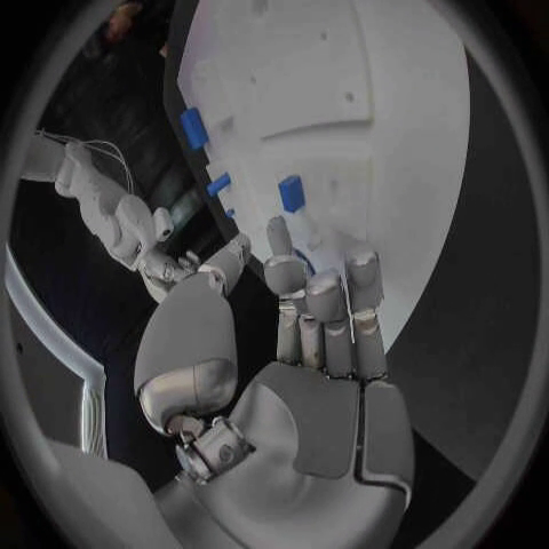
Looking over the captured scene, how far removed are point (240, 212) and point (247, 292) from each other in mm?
636

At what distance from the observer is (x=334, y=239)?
0.134m

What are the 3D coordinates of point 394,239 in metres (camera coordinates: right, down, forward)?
(0.080, -0.020, 0.088)

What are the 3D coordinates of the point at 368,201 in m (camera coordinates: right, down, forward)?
(0.060, -0.039, 0.088)

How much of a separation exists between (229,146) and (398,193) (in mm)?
207

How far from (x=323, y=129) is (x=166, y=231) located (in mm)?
313

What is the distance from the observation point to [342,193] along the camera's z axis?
98mm

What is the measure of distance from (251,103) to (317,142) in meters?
0.073

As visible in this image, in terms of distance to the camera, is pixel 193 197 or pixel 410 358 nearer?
pixel 410 358

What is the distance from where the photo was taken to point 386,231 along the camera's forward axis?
0.294ft

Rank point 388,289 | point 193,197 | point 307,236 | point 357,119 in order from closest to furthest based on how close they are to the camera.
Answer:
point 357,119, point 388,289, point 307,236, point 193,197

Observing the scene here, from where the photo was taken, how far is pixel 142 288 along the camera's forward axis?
1.068m

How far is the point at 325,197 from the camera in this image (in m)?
0.112

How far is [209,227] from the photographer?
4.280 feet

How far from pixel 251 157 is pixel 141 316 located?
1548 mm

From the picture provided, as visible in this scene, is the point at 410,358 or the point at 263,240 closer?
the point at 410,358

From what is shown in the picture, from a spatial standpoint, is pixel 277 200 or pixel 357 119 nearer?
pixel 357 119

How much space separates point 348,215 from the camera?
4.12 inches

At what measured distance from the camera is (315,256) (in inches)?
6.99

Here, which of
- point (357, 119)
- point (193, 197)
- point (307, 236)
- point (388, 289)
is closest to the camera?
point (357, 119)

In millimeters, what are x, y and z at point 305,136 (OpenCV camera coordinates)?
(20, -80, 92)

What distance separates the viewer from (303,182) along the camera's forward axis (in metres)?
0.120

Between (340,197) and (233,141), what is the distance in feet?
0.495
